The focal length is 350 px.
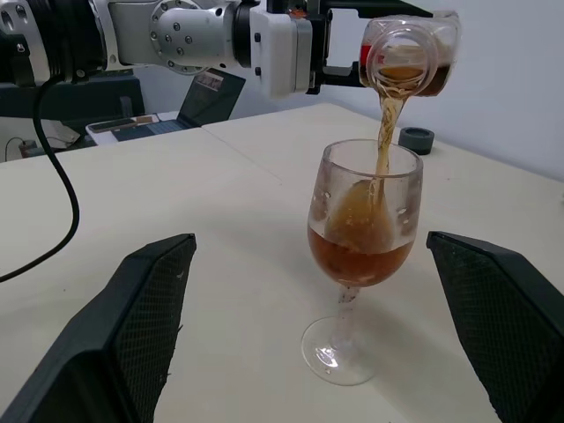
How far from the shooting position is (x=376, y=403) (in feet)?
0.839

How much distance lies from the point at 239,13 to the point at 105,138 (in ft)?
3.128

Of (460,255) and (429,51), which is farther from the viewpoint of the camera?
(429,51)

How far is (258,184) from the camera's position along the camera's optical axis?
1.828 feet

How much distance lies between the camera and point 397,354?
29.2cm

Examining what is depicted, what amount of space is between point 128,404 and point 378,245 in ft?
0.572

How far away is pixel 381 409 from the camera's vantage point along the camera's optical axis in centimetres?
25.2

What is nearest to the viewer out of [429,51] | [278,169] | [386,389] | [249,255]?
[429,51]

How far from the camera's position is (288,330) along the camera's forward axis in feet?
1.020

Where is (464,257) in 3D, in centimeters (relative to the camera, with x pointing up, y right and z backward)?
(-1.2, 4.6, -8.4)

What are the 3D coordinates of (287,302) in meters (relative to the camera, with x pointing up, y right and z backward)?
(-0.090, 0.010, -0.340)

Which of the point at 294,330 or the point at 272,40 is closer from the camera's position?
the point at 272,40

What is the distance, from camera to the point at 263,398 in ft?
0.840

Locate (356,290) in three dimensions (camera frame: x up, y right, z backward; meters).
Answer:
(-0.059, 0.058, -0.258)

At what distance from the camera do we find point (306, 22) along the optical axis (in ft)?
0.718

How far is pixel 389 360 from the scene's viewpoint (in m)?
0.287

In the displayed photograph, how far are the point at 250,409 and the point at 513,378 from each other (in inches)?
8.77

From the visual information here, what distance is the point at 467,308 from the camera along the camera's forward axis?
0.273ft

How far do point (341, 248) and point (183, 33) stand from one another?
211 millimetres

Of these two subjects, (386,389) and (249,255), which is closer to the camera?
(386,389)

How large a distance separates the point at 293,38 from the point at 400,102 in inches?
3.03

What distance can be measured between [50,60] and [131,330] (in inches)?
10.95

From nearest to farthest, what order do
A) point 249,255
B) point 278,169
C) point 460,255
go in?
point 460,255, point 249,255, point 278,169
